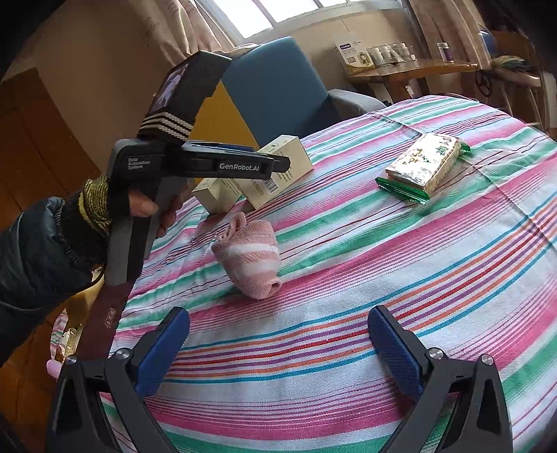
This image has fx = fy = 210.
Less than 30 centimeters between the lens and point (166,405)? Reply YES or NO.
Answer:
YES.
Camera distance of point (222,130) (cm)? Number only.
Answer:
83.9
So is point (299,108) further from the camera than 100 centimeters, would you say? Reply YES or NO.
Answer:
NO.
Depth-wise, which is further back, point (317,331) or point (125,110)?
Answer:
point (125,110)
